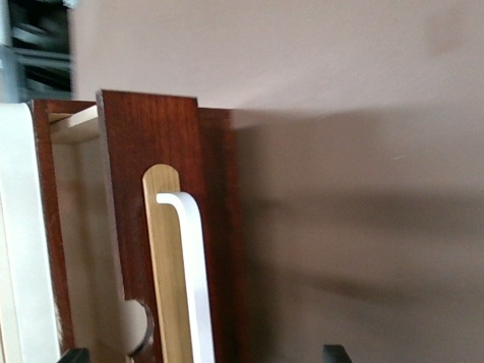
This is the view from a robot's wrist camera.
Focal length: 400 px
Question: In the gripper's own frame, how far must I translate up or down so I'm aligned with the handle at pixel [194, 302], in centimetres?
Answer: Down: 2.7 cm

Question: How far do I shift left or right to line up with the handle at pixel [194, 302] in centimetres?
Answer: Left: 1.2 cm

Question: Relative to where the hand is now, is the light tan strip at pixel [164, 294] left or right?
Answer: Left

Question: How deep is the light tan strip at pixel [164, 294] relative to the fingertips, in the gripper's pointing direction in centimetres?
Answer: Approx. 10.9 cm

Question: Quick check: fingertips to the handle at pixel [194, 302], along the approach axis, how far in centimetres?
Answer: Approx. 9.4 cm

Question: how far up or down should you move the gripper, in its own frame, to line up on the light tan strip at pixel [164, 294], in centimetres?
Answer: Down: 2.7 cm

